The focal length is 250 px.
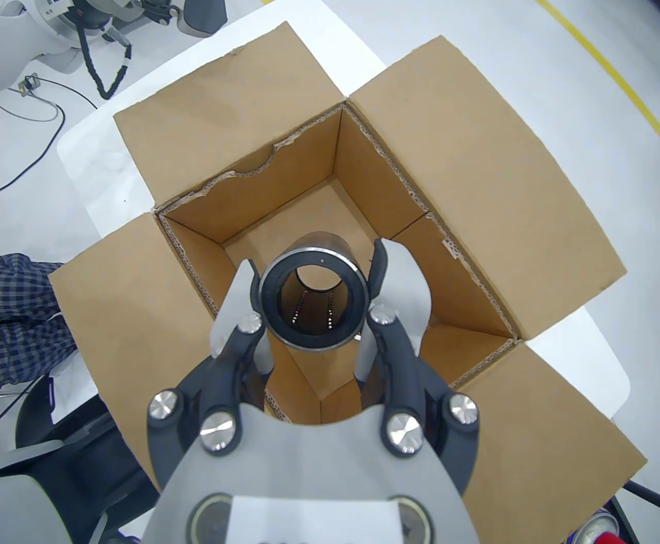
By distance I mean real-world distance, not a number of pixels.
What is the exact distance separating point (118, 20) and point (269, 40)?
1.480m

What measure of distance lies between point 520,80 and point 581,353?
152.2cm

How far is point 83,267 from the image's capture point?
224 millimetres

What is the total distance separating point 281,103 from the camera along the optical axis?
257mm

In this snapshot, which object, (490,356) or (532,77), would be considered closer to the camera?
(490,356)

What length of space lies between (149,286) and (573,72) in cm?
221.4

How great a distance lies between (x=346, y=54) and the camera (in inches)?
17.69

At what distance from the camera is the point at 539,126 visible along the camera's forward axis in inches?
45.71

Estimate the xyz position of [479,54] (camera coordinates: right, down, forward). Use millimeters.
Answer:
(843, -1098, 1221)

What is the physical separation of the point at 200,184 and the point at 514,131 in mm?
318

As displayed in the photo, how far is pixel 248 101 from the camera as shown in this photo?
256 mm

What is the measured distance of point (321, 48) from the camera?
44.8cm

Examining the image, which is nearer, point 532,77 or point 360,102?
point 360,102

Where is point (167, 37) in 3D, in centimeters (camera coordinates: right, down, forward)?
(-74.3, -106.0, 108.9)

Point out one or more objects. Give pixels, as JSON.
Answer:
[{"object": "black end ring", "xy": [314, 304]}]

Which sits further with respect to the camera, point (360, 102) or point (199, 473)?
point (360, 102)

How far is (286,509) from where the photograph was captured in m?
0.043

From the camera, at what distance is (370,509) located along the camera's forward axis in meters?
0.044
